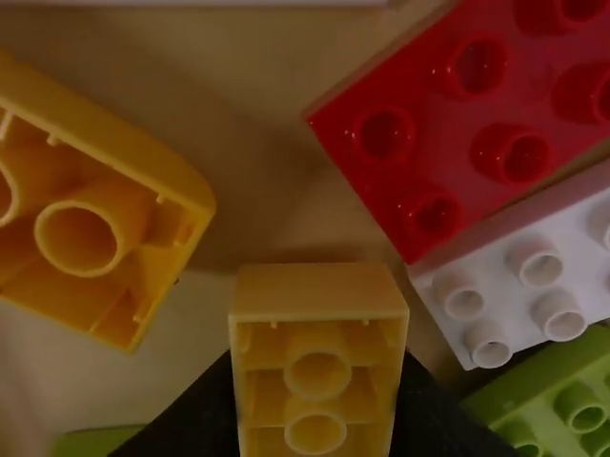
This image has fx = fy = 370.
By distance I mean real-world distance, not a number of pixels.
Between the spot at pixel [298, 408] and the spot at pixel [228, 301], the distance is 30 millimetres.
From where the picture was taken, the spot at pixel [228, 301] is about 88 millimetres away.
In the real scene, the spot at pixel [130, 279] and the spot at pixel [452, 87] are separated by 65 millimetres, point to point.
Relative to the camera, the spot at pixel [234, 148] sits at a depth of 75 millimetres.
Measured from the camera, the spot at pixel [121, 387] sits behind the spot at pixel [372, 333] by 25 millimetres.
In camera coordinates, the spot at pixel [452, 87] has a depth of 58 millimetres.
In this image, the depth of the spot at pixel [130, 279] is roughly 70 millimetres.
